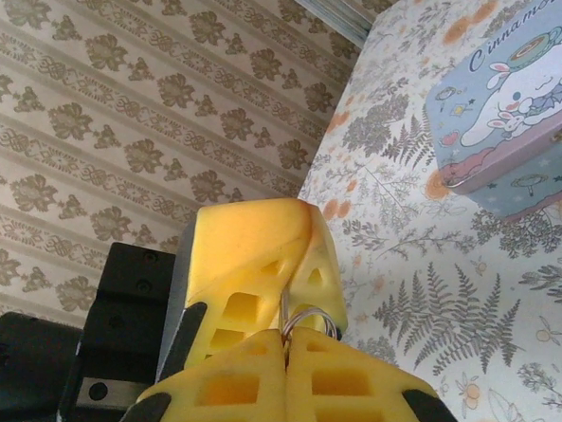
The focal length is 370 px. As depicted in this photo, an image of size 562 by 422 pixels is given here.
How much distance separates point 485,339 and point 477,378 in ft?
0.101

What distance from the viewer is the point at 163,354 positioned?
0.113m

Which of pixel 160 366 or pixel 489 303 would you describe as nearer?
pixel 160 366

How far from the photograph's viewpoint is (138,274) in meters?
0.152

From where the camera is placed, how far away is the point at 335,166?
64.3cm

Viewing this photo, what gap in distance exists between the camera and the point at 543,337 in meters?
0.254

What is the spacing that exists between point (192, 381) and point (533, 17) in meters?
0.347

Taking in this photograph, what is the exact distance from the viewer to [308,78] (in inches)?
31.92

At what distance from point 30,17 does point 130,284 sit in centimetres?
70.0

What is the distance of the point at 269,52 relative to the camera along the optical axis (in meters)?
0.776

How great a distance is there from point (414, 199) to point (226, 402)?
39.5cm

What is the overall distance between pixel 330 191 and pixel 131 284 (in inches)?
19.69

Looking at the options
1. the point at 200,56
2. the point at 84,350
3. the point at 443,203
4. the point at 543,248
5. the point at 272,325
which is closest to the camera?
the point at 272,325

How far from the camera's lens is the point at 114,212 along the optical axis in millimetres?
692

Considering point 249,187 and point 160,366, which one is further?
point 249,187

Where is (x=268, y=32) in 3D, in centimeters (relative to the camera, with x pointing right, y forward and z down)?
(-2.6, 77.2, -37.5)

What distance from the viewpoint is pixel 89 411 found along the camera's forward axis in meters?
0.127

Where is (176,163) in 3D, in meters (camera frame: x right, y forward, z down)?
(-0.205, 0.726, -0.093)

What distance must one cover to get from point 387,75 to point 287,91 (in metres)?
0.245

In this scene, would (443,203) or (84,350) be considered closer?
(84,350)

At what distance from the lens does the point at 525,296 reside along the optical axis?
10.82 inches

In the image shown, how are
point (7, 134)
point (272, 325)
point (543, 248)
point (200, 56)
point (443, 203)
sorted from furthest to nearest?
1. point (200, 56)
2. point (7, 134)
3. point (443, 203)
4. point (543, 248)
5. point (272, 325)

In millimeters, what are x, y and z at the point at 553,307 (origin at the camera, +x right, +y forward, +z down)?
(190, 256, 67)
